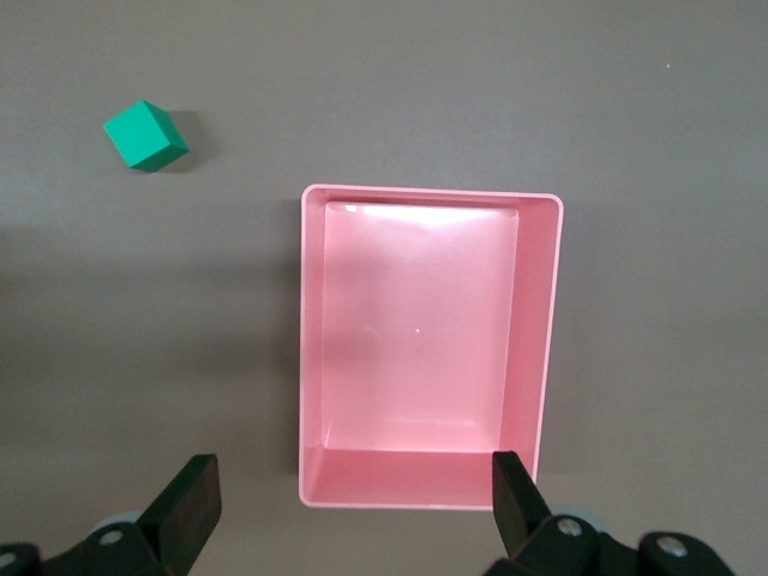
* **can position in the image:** no can in view
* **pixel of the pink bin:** [316, 359]
